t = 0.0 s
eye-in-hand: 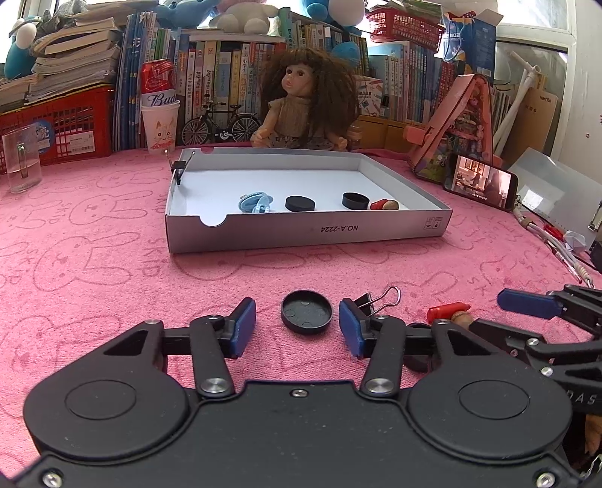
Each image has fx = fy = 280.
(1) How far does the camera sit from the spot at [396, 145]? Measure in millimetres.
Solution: About 658 millimetres.
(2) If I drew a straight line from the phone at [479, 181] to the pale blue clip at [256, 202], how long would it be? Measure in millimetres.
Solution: About 440 millimetres.
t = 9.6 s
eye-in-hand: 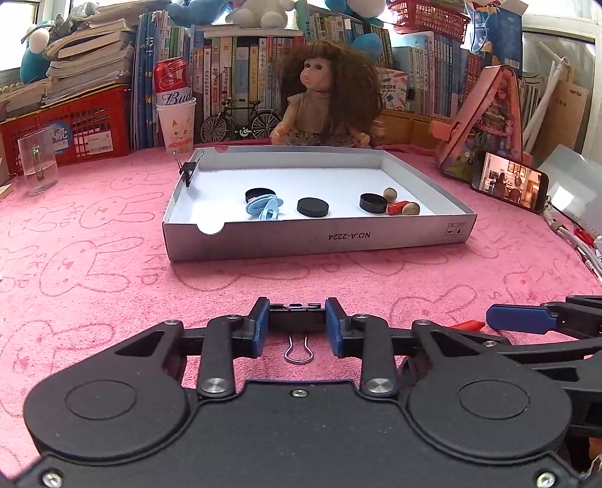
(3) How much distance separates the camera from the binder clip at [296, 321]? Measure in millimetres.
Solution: About 148 millimetres.
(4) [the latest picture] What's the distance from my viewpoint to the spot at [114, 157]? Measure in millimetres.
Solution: About 469 millimetres.
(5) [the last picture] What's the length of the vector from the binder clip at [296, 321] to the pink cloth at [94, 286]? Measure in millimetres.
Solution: About 162 millimetres.
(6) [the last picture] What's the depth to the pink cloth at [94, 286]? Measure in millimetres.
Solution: About 175 millimetres.
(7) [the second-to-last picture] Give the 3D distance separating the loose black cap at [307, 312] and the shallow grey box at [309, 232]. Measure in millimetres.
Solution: About 83 millimetres.
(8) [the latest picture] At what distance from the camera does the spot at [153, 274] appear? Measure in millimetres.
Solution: About 197 millimetres.
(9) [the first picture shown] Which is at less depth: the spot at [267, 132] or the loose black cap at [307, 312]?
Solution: The loose black cap at [307, 312].
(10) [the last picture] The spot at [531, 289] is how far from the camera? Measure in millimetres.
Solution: About 207 millimetres.
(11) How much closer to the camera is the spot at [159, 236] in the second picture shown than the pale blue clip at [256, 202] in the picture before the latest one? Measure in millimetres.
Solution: 47 millimetres.
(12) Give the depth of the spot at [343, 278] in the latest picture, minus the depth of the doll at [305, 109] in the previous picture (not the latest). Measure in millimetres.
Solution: -281 millimetres.
